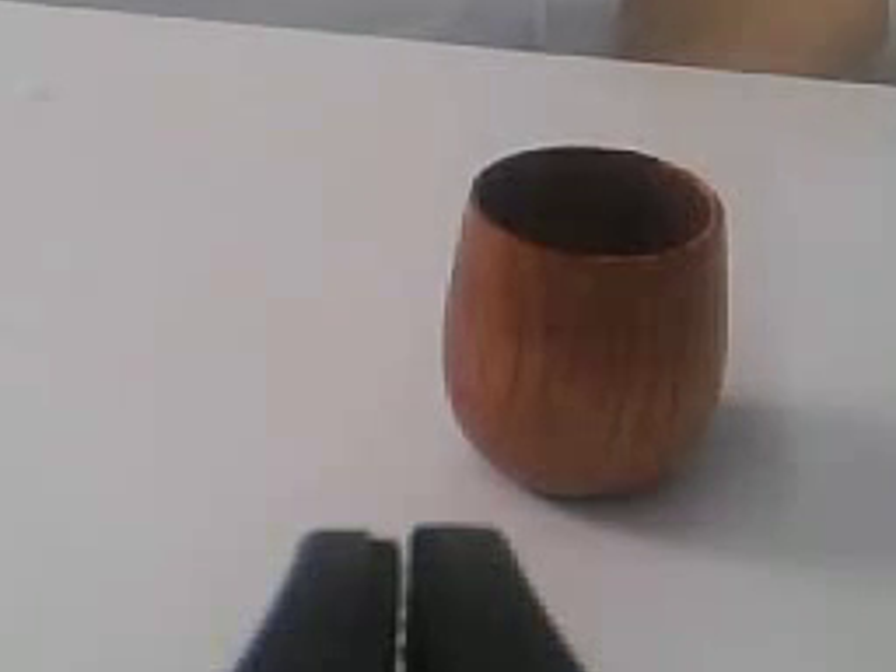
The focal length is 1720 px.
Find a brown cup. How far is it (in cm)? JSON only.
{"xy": [582, 344], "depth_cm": 42.6}
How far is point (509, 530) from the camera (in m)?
0.448
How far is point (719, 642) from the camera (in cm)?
41.4
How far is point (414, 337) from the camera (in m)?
0.536
